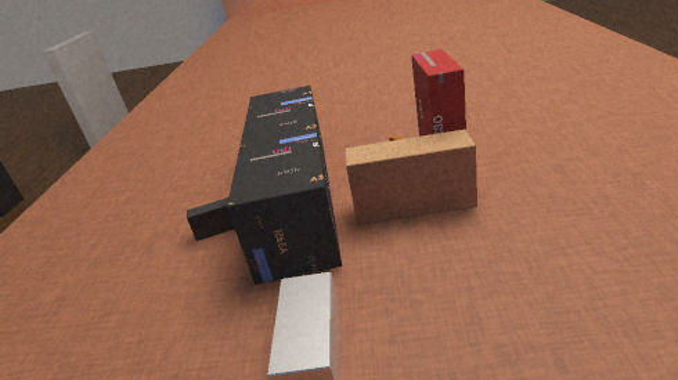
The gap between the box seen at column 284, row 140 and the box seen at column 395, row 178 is 2.2 cm.
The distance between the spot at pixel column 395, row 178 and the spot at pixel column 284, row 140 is 12.0 cm.
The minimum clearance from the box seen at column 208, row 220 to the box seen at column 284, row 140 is 1.1 cm.
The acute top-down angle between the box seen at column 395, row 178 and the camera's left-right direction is 1°.
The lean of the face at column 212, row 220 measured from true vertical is 0°.
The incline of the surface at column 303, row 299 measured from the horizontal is 0°.
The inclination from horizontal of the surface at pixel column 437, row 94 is 89°.
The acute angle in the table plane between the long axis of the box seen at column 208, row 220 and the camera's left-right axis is 18°.
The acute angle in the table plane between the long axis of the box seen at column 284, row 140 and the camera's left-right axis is 84°.
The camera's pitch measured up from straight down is 57°.
